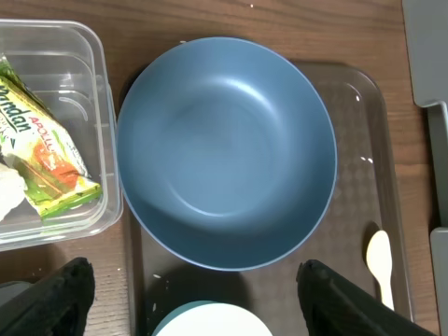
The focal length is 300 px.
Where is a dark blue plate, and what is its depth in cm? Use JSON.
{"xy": [227, 144], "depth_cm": 30.9}
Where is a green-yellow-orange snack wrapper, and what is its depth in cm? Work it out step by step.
Position in the image: (28, 136)
Edge pixels: (1, 153), (52, 118)
Size in pixels = √((52 - 1)² + (153 - 118)²) = 62 px
True size ≈ 5.0 cm
Distance from the camera = focal length · true size / size in pixels = 300 · 5.0 / 62 = 24.2 cm
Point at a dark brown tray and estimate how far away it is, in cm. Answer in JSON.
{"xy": [169, 283], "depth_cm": 28.1}
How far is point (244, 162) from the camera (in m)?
0.311
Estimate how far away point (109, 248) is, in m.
0.274
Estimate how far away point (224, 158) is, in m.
0.306
